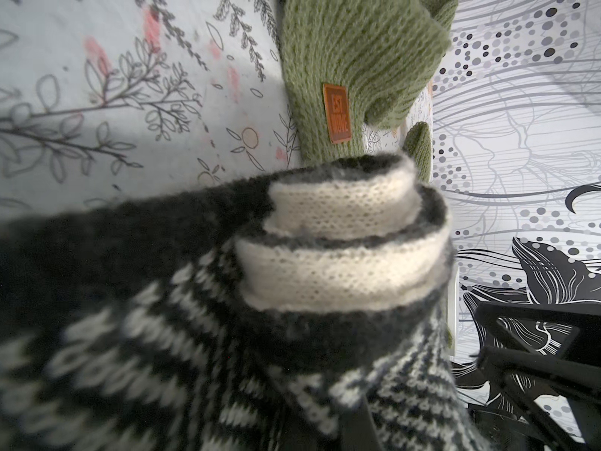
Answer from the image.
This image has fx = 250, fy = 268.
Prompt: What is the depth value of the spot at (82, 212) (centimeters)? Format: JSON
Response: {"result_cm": 6.6}

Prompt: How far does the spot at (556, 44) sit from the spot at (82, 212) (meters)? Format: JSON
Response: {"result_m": 0.726}

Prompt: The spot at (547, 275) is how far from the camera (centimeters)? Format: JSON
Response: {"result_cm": 48.3}

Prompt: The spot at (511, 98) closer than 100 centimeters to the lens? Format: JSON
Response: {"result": true}

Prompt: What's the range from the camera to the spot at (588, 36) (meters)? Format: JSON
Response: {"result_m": 0.401}

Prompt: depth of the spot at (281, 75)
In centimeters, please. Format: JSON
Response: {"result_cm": 12.4}

